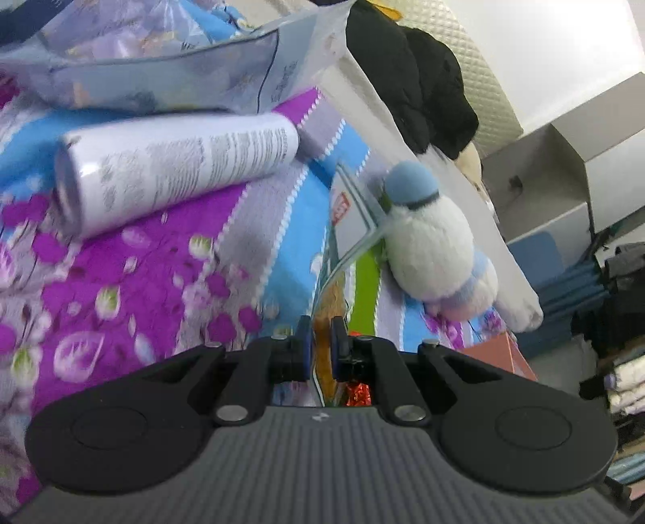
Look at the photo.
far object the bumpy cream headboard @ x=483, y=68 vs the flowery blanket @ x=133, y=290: bumpy cream headboard
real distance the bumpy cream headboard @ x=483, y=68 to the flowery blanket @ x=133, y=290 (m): 1.93
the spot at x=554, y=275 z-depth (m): 1.46
